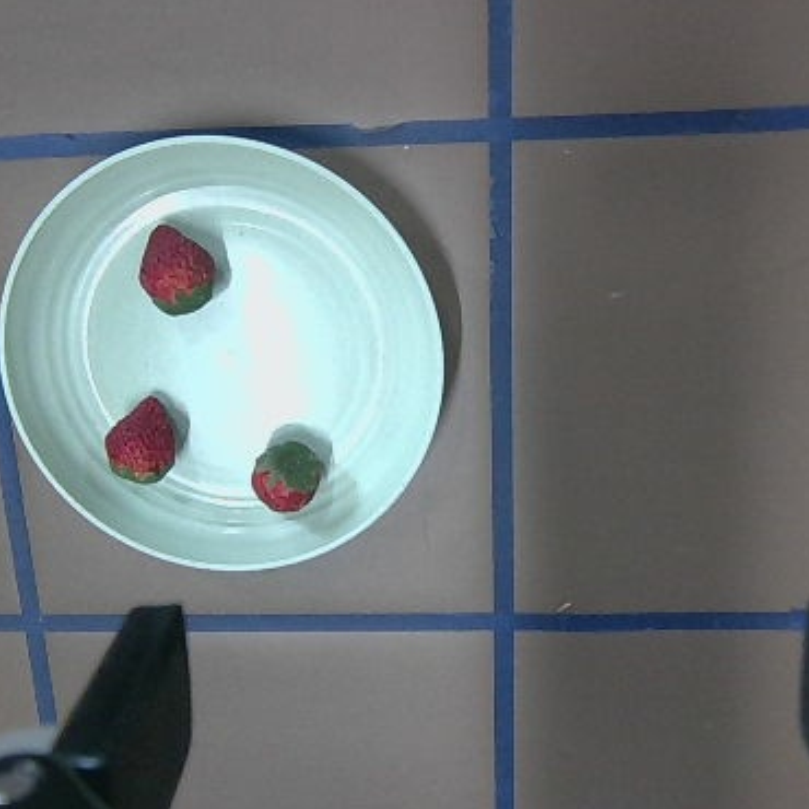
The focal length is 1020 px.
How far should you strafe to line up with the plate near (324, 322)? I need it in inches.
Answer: My estimate is 2.4 in to the left.
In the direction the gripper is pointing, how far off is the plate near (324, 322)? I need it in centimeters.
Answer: Around 30.5 cm forward.
